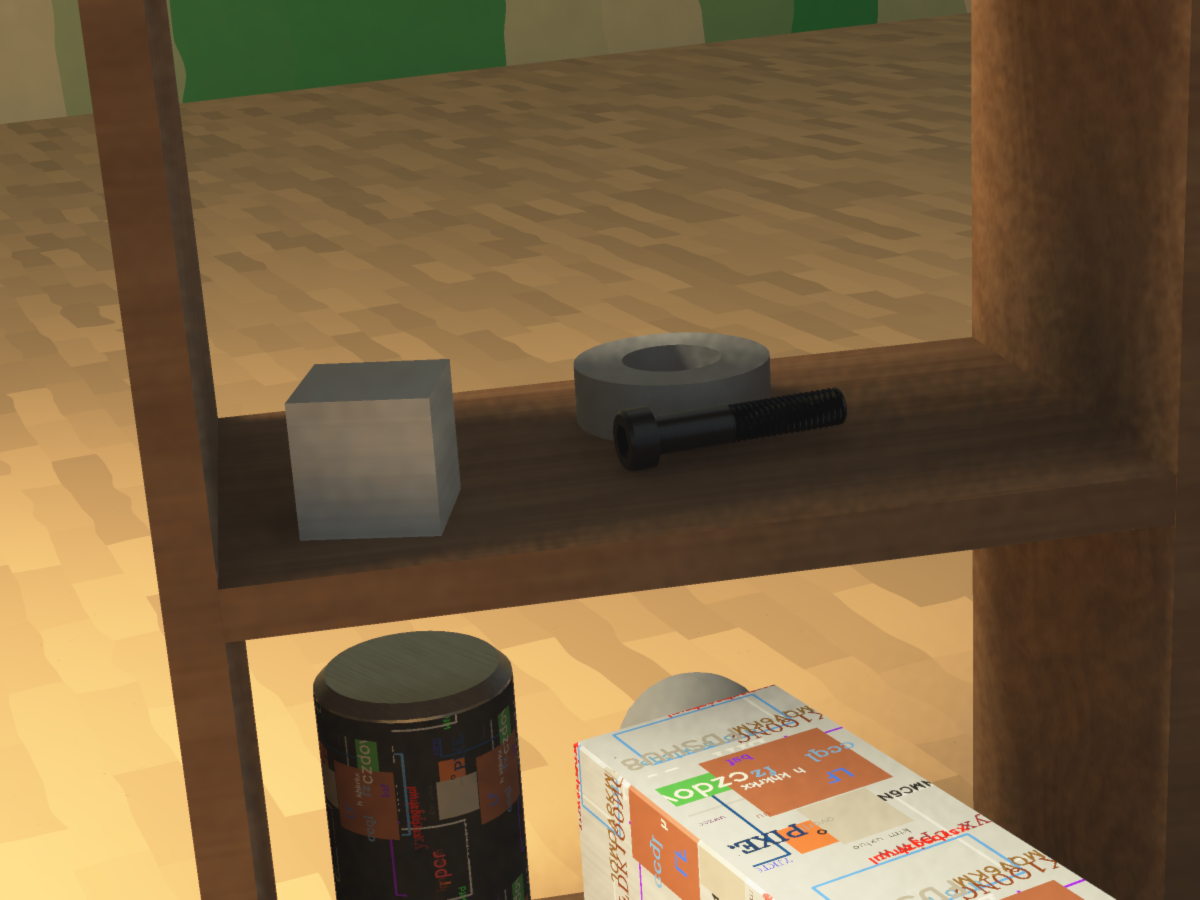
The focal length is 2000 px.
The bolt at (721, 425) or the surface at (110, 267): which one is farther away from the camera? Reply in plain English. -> the surface at (110, 267)
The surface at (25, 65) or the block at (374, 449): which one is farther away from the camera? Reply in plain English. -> the surface at (25, 65)
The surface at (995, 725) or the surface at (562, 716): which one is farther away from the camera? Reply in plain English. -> the surface at (562, 716)
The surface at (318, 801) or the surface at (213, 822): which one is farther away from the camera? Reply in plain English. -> the surface at (318, 801)
